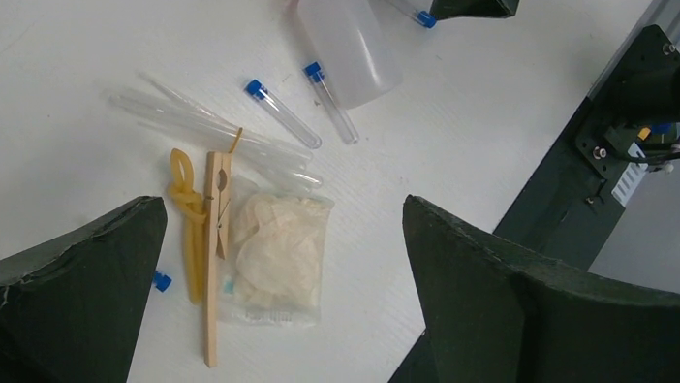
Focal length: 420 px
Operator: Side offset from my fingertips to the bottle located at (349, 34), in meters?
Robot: From here, 0.052 m to the right.
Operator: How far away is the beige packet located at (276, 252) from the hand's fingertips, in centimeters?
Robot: The gap is 21.6 cm.
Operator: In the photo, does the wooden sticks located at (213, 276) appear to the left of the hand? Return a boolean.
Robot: true
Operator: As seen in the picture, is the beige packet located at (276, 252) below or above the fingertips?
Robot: The beige packet located at (276, 252) appears below the fingertips in the picture.
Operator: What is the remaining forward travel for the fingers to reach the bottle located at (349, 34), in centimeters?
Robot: Roughly 21.6 cm ahead of the tips.
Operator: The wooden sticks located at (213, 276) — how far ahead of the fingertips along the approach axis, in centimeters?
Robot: Roughly 6.3 cm ahead of the tips.
